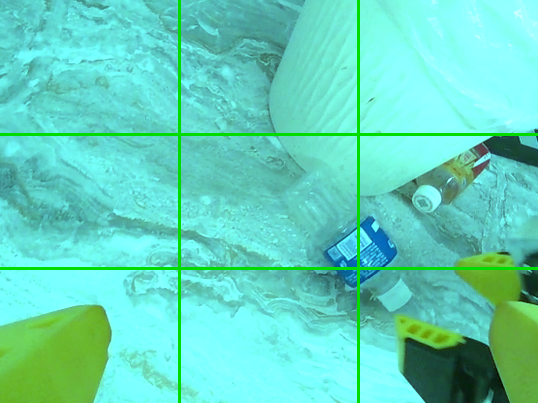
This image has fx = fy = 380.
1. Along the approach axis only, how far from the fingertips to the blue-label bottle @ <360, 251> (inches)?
About 9.0 inches.
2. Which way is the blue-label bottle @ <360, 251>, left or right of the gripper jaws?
Right.
